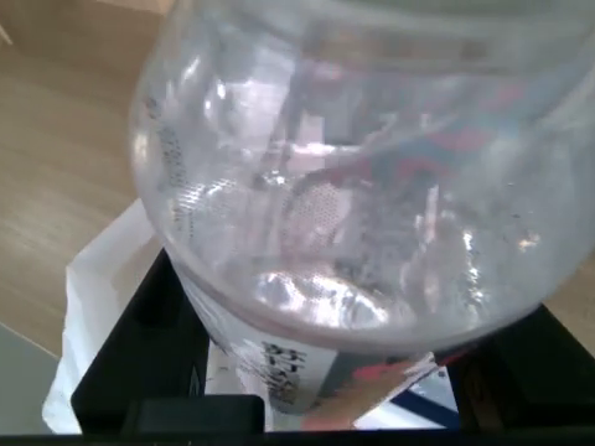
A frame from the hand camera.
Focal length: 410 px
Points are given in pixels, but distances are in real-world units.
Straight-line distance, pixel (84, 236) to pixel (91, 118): 19.4 cm.
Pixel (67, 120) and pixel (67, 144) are 4.8 cm apart.
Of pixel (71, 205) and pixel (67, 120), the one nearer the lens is pixel (71, 205).
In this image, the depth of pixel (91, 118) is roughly 51.7 cm.
